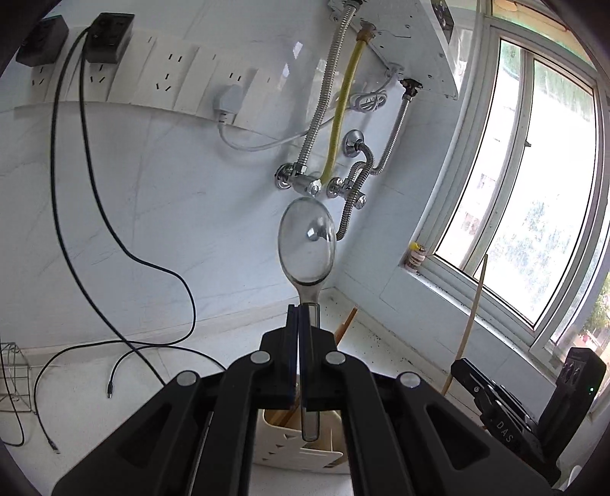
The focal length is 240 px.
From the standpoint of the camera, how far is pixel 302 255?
0.397 feet

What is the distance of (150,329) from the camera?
35.2cm

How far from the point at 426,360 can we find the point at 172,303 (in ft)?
2.174

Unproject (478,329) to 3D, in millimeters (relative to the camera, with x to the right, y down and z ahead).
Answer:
(473, 198, 474)

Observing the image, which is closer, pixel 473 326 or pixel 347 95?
pixel 347 95

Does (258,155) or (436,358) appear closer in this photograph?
(258,155)

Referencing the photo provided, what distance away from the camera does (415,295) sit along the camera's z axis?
0.598 m

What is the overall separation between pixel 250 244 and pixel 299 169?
0.531 ft

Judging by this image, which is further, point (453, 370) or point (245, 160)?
point (245, 160)

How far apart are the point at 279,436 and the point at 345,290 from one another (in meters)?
0.590

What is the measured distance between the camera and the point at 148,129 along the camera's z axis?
0.664ft

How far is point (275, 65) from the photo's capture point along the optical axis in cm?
25.0

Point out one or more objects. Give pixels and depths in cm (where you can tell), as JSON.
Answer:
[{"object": "cream utensil holder", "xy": [301, 446]}, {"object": "window", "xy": [534, 191]}, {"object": "metal spoon", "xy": [307, 248], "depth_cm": 12.1}]

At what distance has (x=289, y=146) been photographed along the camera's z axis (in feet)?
1.183

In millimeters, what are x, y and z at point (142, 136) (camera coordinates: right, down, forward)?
(-187, -141, 202)

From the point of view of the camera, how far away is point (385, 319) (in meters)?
0.664

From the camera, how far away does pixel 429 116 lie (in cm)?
50.9

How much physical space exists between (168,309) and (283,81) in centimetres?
41.9
